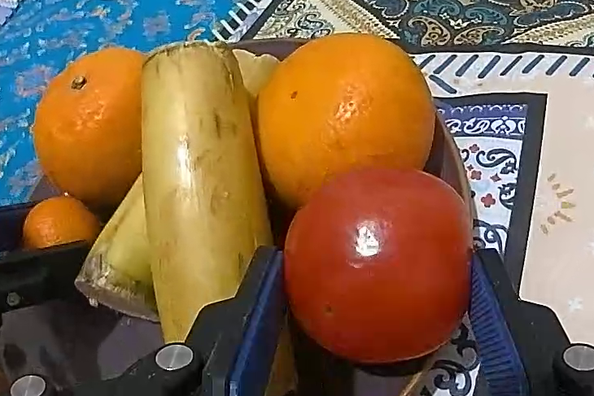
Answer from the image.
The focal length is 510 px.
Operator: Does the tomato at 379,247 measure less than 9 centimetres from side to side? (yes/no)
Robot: yes
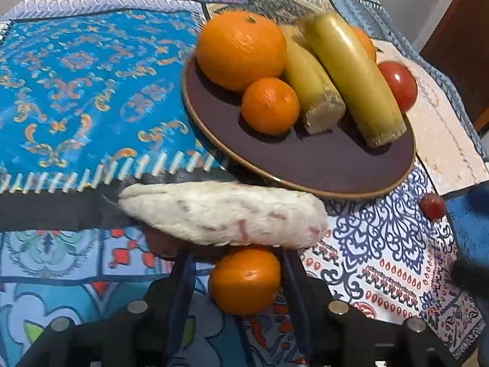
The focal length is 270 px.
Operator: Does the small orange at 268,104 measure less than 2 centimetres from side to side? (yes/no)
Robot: no
